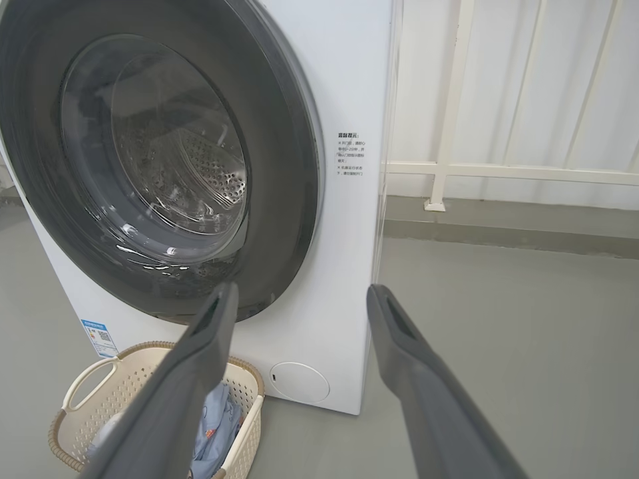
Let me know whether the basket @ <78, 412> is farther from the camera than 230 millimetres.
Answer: Yes.
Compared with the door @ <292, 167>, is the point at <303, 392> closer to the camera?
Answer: No.
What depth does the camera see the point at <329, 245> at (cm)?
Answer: Around 40.4 centimetres.
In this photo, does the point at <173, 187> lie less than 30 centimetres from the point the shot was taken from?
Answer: No.
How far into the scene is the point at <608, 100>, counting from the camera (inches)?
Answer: Around 37.0 inches.
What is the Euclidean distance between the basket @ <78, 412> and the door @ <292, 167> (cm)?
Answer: Around 48.9 centimetres.
